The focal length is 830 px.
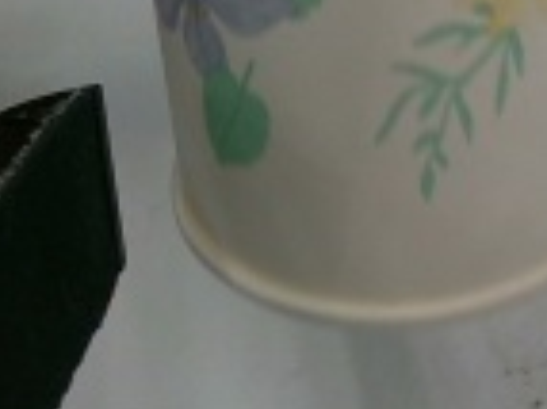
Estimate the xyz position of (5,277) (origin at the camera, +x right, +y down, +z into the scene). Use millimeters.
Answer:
(-25, 7, 83)

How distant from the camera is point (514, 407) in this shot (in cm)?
20.3

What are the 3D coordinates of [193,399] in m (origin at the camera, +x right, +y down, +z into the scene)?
(-0.020, 0.051, 0.221)

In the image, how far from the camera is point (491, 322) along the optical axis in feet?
0.73

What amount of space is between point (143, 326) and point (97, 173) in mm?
139

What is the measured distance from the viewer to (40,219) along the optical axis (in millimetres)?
91

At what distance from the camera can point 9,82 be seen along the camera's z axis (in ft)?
1.11

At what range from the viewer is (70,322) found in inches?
3.86

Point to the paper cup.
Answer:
(392, 9)

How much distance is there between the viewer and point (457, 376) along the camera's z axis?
0.21 metres

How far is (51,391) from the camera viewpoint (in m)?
0.09

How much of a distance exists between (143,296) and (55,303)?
0.511 feet

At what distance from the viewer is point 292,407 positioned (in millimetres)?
214
